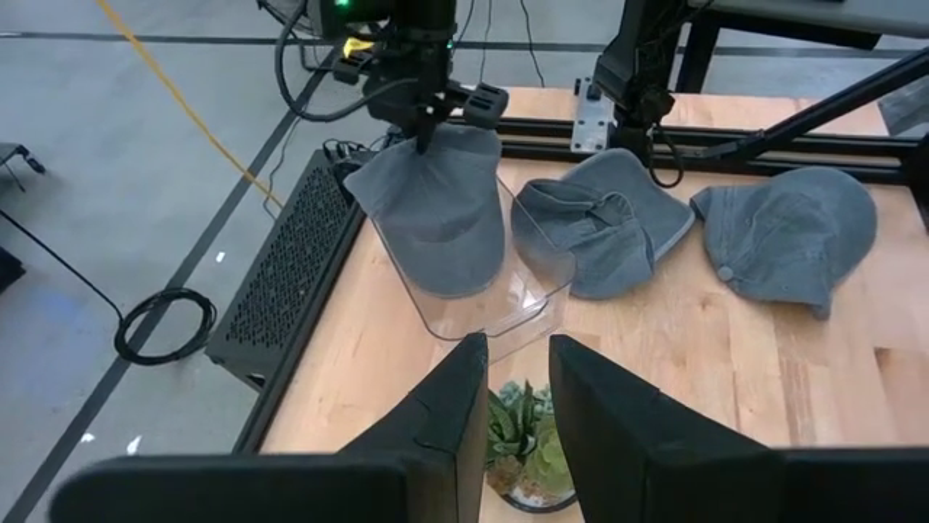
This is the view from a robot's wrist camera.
> 8 centimeters of clearance, enough for the hat at <791, 225>?
no
> So how far away from us is the hat at <791, 225> in this picture? No need to be exact.
55 centimeters
